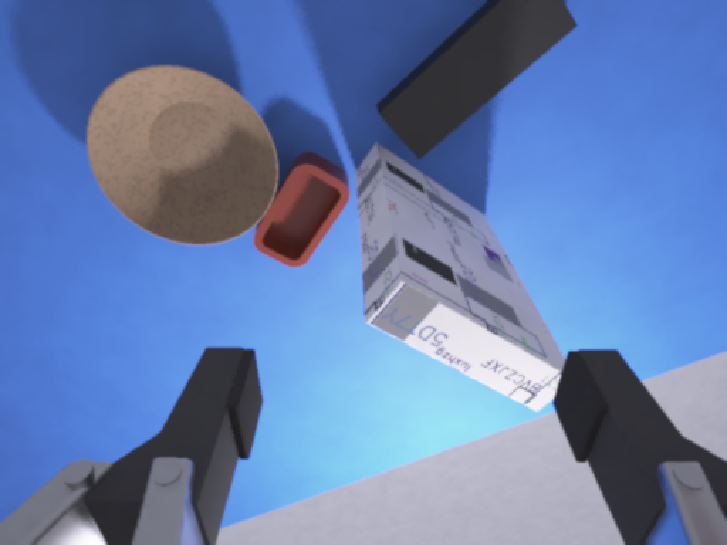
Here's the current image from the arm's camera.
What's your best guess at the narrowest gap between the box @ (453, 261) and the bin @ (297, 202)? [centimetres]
0.9
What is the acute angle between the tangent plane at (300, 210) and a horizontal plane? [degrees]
0
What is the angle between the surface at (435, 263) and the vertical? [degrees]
0
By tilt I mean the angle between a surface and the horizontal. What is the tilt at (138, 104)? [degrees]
46
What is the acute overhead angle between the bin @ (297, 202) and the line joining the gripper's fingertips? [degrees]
57
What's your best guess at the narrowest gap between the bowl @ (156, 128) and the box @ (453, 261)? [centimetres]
6.8
